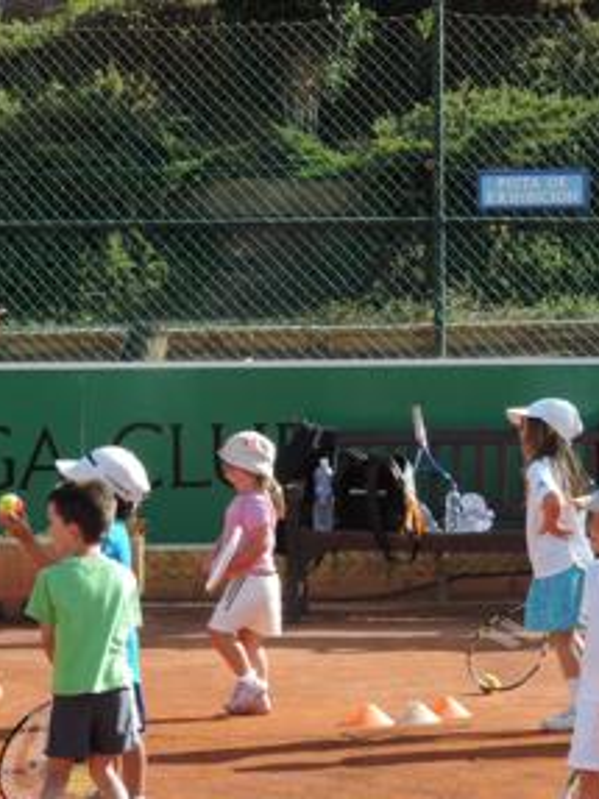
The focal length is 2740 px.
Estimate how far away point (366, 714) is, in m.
10.781
